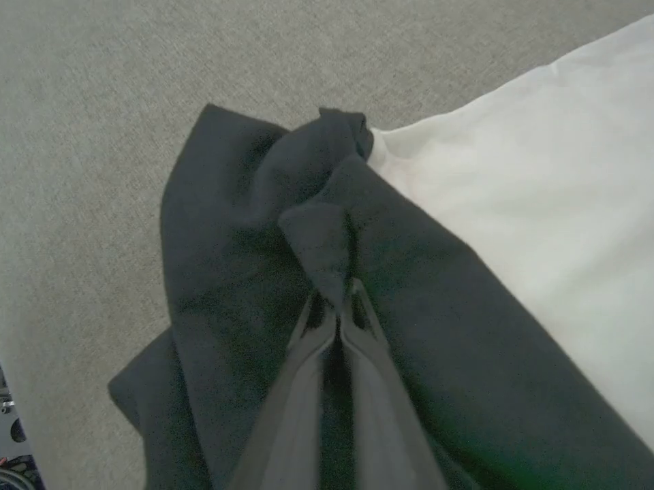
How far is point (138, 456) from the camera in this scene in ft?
0.395

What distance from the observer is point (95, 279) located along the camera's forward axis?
14.2 cm

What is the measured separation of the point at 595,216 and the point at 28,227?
0.243 m

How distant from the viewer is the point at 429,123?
0.143 m

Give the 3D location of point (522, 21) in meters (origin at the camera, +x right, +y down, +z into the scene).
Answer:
(0.103, -0.118, 0.167)

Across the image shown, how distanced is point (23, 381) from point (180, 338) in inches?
3.59

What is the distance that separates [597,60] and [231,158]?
0.181m

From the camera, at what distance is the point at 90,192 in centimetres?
15.8

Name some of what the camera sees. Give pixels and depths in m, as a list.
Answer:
- black sleeve fabric (231,237): 0.103 m

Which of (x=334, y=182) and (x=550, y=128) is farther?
(x=550, y=128)

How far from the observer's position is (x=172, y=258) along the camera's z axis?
10.5 cm

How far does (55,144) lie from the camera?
0.172 metres

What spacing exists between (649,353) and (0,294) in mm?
259

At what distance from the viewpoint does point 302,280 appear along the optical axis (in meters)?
0.105

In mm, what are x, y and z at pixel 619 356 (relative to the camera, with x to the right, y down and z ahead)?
(99, 38, 107)

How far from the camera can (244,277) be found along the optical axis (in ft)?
0.338

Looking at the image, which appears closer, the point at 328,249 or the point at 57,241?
the point at 328,249
